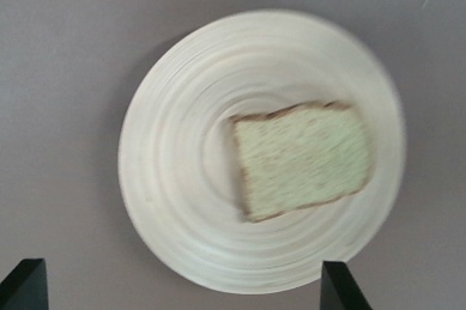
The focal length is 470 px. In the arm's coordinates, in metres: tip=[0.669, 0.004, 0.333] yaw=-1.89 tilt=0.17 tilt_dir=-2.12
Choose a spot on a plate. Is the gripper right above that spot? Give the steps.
Plate: pixel (264, 60)
Spot straight below the gripper: (152, 136)
Error right in the picture ≈ 0.118 m
Error up in the picture ≈ 0.075 m
Picture right, in the arm's axes = (cos(yaw), sin(yaw)) = (cos(-1.89), sin(-1.89)) = (-0.314, -0.949)
Picture up, in the arm's axes = (-sin(yaw), cos(yaw)) = (0.949, -0.314)
Move = error right * picture right + error up * picture up = 0.118 * (-0.314, -0.949) + 0.075 * (0.949, -0.314) = (0.034, -0.136) m
Goal = tip + move = (0.669, 0.004) + (0.034, -0.136) = (0.703, -0.132) m
Length of the move = sqrt(0.034^2 + (-0.136)^2) = 0.140 m
Lined up (within 0.02 m)? 0.140 >= 0.02, so no
